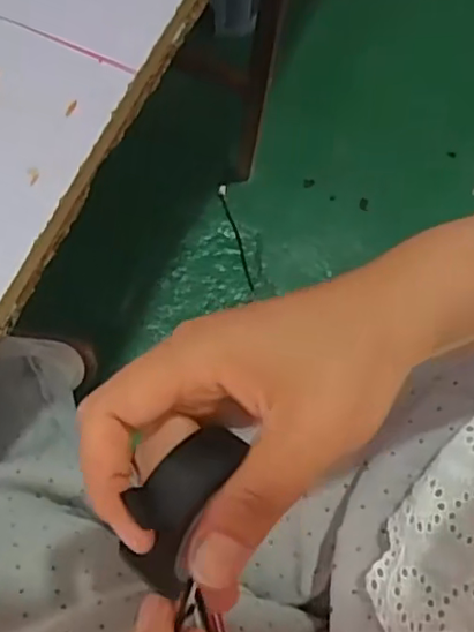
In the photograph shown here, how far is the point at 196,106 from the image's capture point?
3.935 ft

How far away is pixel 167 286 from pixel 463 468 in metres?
0.833

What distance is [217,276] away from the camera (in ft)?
3.947

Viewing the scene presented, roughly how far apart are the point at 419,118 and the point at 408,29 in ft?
0.673

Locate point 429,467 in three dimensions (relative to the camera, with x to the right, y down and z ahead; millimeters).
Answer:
(105, 83, 412)

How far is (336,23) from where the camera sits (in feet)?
4.992

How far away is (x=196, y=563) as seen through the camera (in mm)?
234

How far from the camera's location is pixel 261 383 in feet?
0.808

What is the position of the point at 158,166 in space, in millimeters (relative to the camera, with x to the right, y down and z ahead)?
(-142, -269, 1246)

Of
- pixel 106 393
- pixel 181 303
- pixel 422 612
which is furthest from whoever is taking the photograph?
pixel 181 303

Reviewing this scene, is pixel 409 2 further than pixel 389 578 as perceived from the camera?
Yes

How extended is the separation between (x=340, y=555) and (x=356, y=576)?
15 mm

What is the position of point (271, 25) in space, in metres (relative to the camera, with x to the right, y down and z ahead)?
(0.071, -0.607, 1.451)

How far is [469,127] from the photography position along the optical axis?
5.527 ft

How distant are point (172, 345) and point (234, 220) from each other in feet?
3.295

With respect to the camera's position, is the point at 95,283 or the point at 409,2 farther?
the point at 409,2

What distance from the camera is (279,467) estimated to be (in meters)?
0.238

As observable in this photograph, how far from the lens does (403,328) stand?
0.263 meters

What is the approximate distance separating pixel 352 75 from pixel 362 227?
504 mm

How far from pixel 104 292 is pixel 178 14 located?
94.4cm

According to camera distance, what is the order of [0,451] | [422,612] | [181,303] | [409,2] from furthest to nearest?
[409,2] > [181,303] > [0,451] > [422,612]

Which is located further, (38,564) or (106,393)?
(38,564)

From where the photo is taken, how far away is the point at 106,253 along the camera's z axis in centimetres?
126.2
